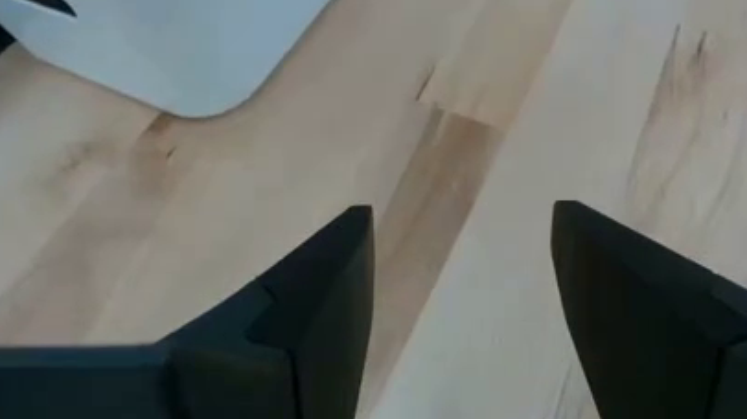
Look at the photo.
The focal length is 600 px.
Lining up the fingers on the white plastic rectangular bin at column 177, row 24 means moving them 0.085 m to the left and 0.020 m up.
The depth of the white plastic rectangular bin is 0.194 m.
